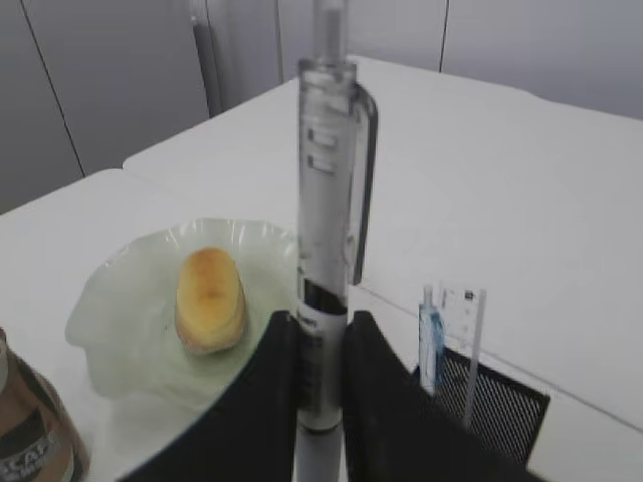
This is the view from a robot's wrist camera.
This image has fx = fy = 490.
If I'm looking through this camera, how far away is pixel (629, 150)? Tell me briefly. 71.7 centimeters, roughly.
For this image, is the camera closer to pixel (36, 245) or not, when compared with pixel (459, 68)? yes
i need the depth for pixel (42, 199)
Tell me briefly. 68.0 centimeters.
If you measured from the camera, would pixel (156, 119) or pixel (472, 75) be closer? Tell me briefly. The nearer one is pixel (472, 75).
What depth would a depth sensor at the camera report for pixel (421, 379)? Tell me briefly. 29.5 centimeters from the camera.
